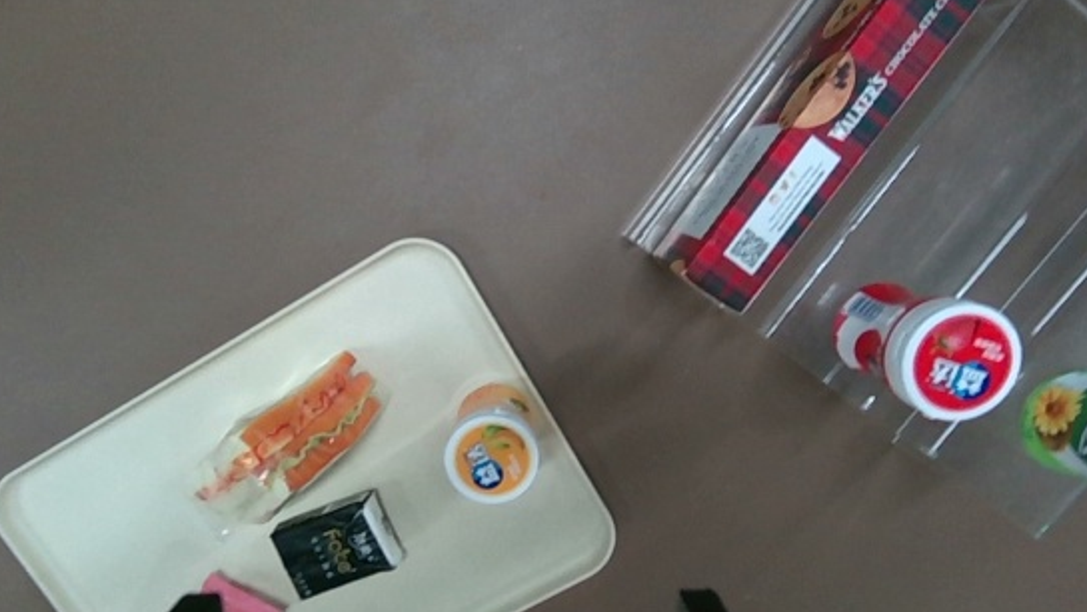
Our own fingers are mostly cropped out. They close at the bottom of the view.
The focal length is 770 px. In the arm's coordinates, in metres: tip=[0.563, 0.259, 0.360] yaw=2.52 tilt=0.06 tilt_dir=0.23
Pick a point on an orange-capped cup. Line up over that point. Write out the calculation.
Orange-capped cup: at (490, 453)
Spot straight below the gripper: (516, 316)
Gap right in the picture ≈ -0.014 m
Gap up in the picture ≈ -0.065 m
Picture right, in the arm's axes = (cos(yaw), sin(yaw)) = (cos(2.52), sin(2.52)) = (-0.813, 0.582)
Picture up, in the arm's axes = (-sin(yaw), cos(yaw)) = (-0.582, -0.813)
Move = gap right · picture right + gap up · picture up = -0.014 · (-0.813, 0.582) + (-0.065) · (-0.582, -0.813) = (0.049, 0.045) m
Goal = tip + move = (0.563, 0.259) + (0.049, 0.045) = (0.612, 0.304) m
Distance to move = √(0.049² + 0.045²) = 0.067 m
Lined up before the move (within 0.02 m)? 0.067 ≥ 0.02, so no
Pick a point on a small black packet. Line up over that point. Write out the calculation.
Small black packet: at (330, 547)
Spot straight below the gripper: (516, 316)
Gap right in the picture ≈ -0.126 m
Gap up in the picture ≈ -0.148 m
Picture right, in the arm's axes = (cos(yaw), sin(yaw)) = (cos(2.52), sin(2.52)) = (-0.813, 0.582)
Picture up, in the arm's axes = (-sin(yaw), cos(yaw)) = (-0.582, -0.813)
Move = gap right · picture right + gap up · picture up = -0.126 · (-0.813, 0.582) + (-0.148) · (-0.582, -0.813) = (0.189, 0.047) m
Goal = tip + move = (0.563, 0.259) + (0.189, 0.047) = (0.752, 0.306) m
Distance to move = √(0.189² + 0.047²) = 0.195 m
Lined up before the move (within 0.02 m)? 0.195 ≥ 0.02, so no
